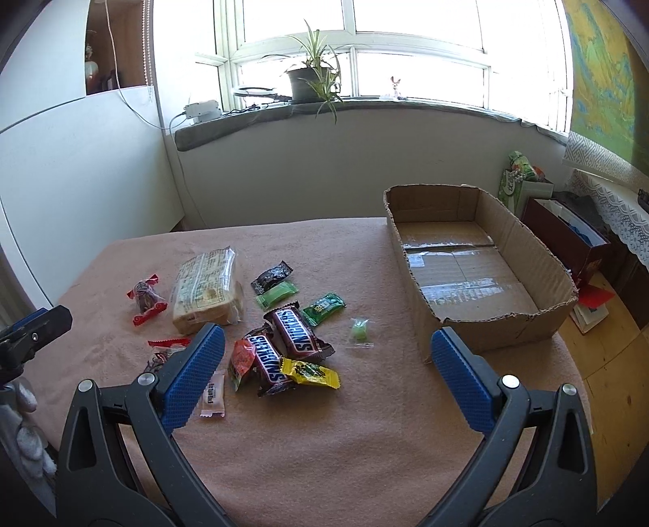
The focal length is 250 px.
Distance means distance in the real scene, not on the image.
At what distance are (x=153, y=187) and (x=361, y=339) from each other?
2.576 ft

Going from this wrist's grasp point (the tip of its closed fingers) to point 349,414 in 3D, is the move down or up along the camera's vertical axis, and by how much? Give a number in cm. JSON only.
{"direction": "down", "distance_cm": 8.5}

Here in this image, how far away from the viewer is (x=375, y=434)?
14.6cm

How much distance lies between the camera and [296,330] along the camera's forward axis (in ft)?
0.690

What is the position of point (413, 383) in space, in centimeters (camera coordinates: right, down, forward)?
(7.2, 10.4, 17.8)

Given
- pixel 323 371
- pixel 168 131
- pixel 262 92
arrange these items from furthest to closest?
pixel 262 92, pixel 168 131, pixel 323 371

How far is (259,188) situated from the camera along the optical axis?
77.6 centimetres

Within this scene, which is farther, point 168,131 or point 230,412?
point 168,131

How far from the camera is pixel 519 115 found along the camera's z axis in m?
1.157

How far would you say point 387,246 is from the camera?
1.124ft

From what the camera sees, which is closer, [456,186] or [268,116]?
[456,186]

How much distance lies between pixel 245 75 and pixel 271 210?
1.011 meters

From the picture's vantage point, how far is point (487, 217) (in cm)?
32.6

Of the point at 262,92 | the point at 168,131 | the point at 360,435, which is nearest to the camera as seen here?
the point at 360,435

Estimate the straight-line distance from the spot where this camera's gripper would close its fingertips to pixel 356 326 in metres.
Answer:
0.104

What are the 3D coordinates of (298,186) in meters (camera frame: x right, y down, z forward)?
(-0.088, -0.222, 0.772)

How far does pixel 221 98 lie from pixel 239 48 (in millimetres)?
334

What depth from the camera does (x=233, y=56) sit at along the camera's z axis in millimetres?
1029

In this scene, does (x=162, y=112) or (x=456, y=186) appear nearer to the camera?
(x=456, y=186)

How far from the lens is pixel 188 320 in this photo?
22.7 centimetres

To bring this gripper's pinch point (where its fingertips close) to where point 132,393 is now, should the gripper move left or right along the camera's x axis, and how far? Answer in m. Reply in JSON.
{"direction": "left", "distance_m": 0.061}

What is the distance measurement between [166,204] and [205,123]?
307 millimetres

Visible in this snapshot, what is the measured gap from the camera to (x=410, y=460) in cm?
12.4

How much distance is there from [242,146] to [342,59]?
933 mm

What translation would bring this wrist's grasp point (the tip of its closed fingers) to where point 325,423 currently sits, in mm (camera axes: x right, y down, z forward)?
(-1, 90, 29)

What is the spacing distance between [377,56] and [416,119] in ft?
2.742

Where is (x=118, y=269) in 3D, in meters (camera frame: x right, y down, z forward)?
(-0.392, 0.025, 0.353)
